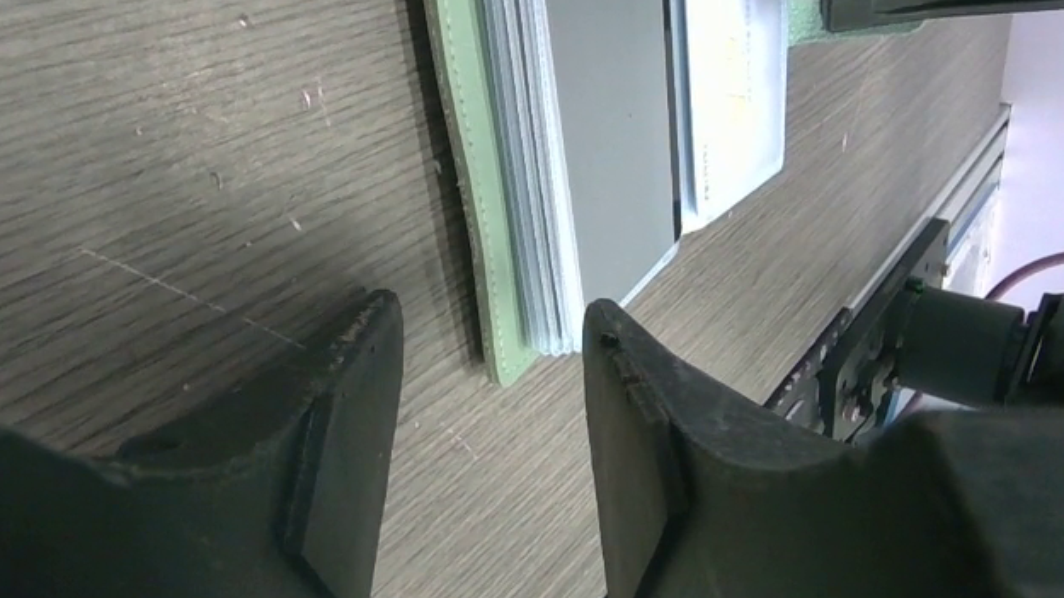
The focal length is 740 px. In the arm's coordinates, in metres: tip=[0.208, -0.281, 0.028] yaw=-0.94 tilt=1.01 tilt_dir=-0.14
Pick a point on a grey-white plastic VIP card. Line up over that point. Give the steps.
Grey-white plastic VIP card: at (608, 40)
Where the gripper would land: (432, 293)
Gap right in the picture ≈ 0.036 m
Gap up in the picture ≈ 0.054 m
Picture right, in the arm's axes = (cos(yaw), sin(yaw)) = (cos(-0.94), sin(-0.94)) = (0.590, -0.808)
Picture up, in the arm's axes = (-sin(yaw), cos(yaw)) = (0.808, 0.590)
Move = gap right * picture right + gap up * picture up = 0.036 * (0.590, -0.808) + 0.054 * (0.808, 0.590) = (0.065, 0.003) m
Target = tip + move = (0.208, -0.281) + (0.065, 0.003) = (0.273, -0.278) m
Length of the move = sqrt(0.065^2 + 0.003^2) = 0.065 m
Already lined up (within 0.02 m)? 0.065 >= 0.02, so no
